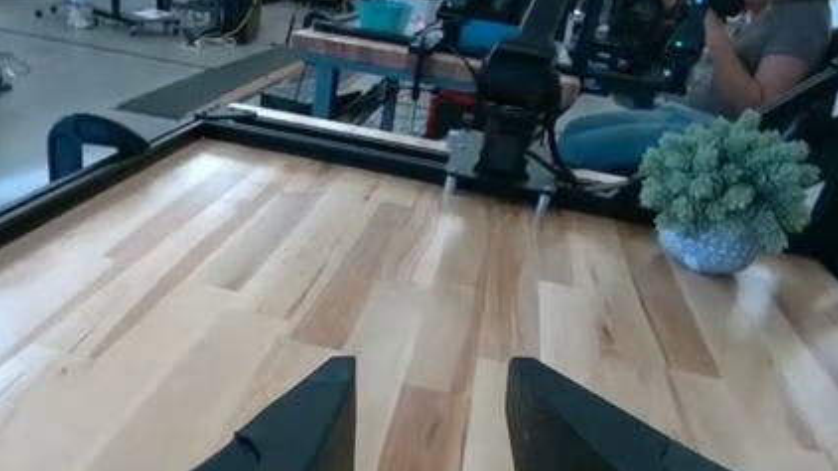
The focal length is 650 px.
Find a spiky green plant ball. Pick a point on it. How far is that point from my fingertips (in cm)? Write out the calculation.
Where the fingertips would meet: at (443, 390), depth ≈ 11.0 cm
Spiky green plant ball: at (729, 175), depth ≈ 56.2 cm
Ahead = object depth - fingertip depth = 56.2 - 11.0 = 45.2 cm
Right of the fingertips ≈ 29.4 cm
Down from the fingertips ≈ -10.9 cm
Distance = sqrt(ahead^2 + right^2 + down^2) = sqrt(45.2^2 + 29.4^2 + (-10.9)^2) = 55.0 cm
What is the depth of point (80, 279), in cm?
45.6
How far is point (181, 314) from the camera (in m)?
0.433
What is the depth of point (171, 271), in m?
0.484
